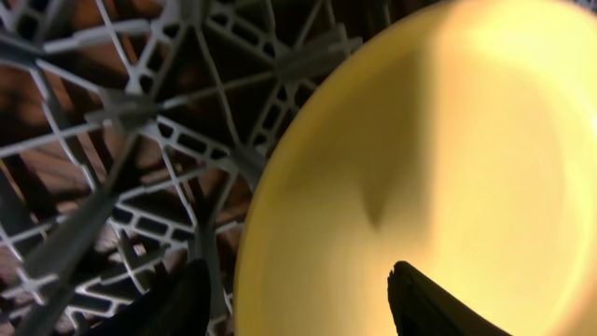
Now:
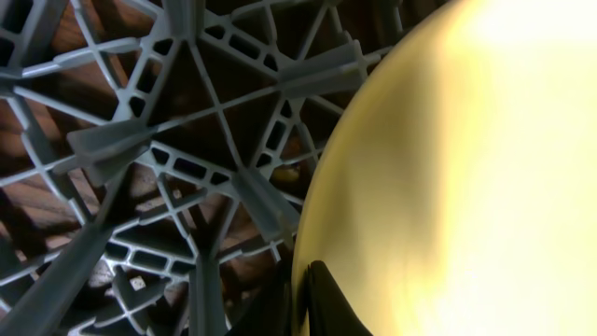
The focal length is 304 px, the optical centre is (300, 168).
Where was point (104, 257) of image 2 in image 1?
[110, 220]
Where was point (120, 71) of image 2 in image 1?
[131, 51]
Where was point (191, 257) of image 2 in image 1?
[190, 225]
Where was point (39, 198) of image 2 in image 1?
[52, 165]
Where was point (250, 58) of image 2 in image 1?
[250, 44]
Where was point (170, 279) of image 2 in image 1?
[170, 245]
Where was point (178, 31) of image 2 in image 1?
[186, 16]
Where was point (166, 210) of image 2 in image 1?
[169, 178]
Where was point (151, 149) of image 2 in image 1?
[157, 123]
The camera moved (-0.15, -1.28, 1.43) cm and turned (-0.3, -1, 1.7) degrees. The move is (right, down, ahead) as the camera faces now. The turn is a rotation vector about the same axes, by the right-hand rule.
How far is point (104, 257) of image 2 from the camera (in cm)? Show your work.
In image 1: (110, 220)
Lens distortion: small
With the camera's turn undone = (110, 220) rotated by (0.3, 1, -1.7) degrees = (119, 223)
Shift in y = 223 - 257 = -34 px
Pixels from centre = 223 - 168 = 55 px
Depth = (focal length * move down - pixels from centre * move ahead) / shift = (304 * (-1.28) - 55 * 1.43) / (-34) = (-389.12 - 78.65) / (-34) = -467.77 / (-34) = 13.8 cm
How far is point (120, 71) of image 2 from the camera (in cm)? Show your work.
In image 1: (131, 51)
Lens distortion: small
With the camera's turn undone = (131, 51) rotated by (0.3, 1, -1.7) degrees = (134, 55)
Shift in y = 55 - 71 = -16 px
Pixels from centre = 55 - 168 = -113 px
Depth = (focal length * move down - pixels from centre * move ahead) / shift = (304 * (-1.28) - (-113) * 1.43) / (-16) = (-389.12 - (-161.59)) / (-16) = -227.53 / (-16) = 14.2 cm
